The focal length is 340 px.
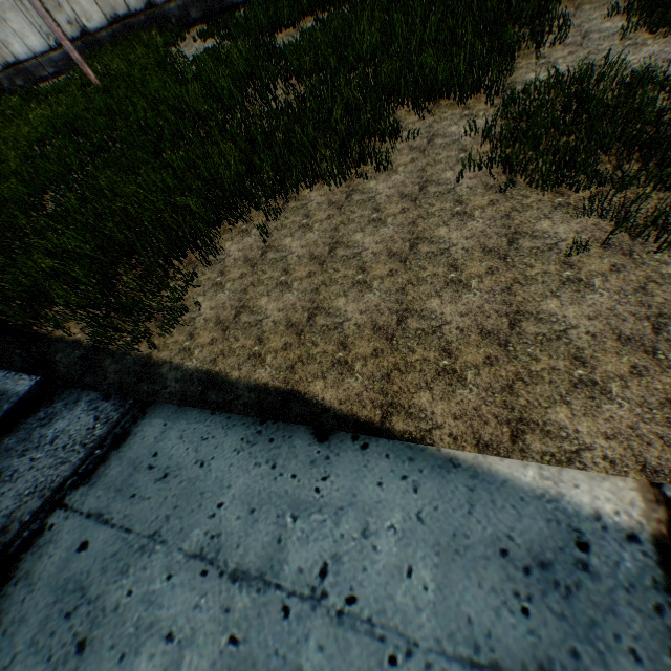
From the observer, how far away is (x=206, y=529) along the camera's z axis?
2.54m

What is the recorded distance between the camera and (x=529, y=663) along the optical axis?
169 centimetres

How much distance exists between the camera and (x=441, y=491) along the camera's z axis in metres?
2.40

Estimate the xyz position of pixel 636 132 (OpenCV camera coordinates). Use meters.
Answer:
(3.09, -2.08, 3.44)

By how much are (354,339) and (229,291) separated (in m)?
1.94

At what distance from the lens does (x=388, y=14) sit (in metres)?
6.91

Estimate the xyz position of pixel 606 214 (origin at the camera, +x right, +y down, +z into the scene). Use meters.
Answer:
(2.57, -1.15, 3.18)

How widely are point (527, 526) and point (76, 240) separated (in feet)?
22.3

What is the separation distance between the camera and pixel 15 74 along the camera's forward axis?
1612 cm

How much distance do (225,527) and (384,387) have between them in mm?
1682

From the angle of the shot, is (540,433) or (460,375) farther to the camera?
(460,375)

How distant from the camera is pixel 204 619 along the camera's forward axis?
2.12 meters

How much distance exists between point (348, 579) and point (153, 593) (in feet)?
4.45

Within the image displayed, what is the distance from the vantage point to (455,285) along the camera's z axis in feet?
11.1

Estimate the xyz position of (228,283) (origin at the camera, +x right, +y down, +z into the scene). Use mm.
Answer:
(-1423, -687, 4441)

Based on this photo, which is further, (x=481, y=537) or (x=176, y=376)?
(x=176, y=376)

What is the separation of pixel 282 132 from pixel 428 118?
2400mm

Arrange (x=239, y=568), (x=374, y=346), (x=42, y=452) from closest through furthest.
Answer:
1. (x=239, y=568)
2. (x=374, y=346)
3. (x=42, y=452)

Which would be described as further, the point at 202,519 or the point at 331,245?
the point at 331,245

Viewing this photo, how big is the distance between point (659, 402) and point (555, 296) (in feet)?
3.58

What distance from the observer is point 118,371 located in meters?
4.19

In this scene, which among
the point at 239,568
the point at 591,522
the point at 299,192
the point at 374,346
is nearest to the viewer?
the point at 591,522

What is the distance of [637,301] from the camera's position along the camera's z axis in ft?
9.10
